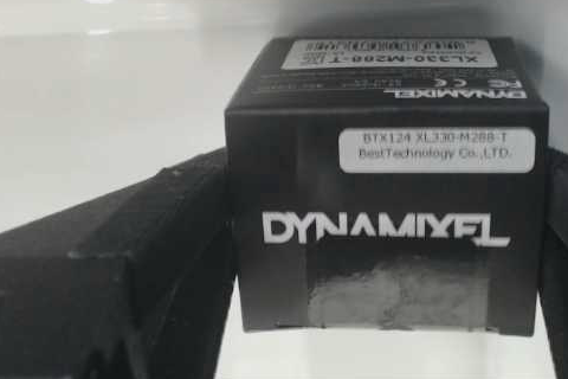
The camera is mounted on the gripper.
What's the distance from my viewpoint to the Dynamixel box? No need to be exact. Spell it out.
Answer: thirteen centimetres
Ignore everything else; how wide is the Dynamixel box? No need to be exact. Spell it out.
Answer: five centimetres
